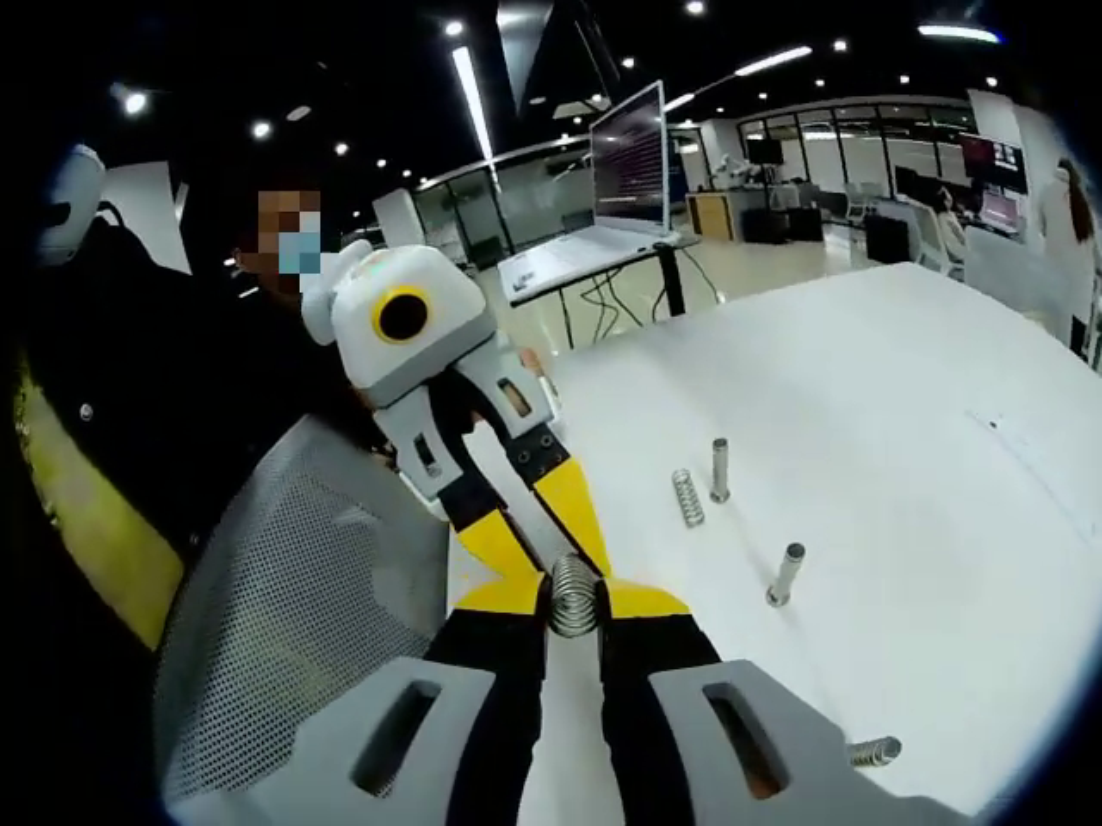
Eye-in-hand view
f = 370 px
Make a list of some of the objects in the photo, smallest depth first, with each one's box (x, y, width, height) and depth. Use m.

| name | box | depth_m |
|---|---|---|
| metal bolt | [766, 544, 40, 63] | 0.178 |
| metal bolt | [709, 439, 21, 65] | 0.265 |
| black computer monitor | [591, 83, 79, 149] | 0.466 |
| silver laptop | [499, 81, 176, 218] | 0.469 |
| black computer monitor | [746, 138, 37, 27] | 3.179 |

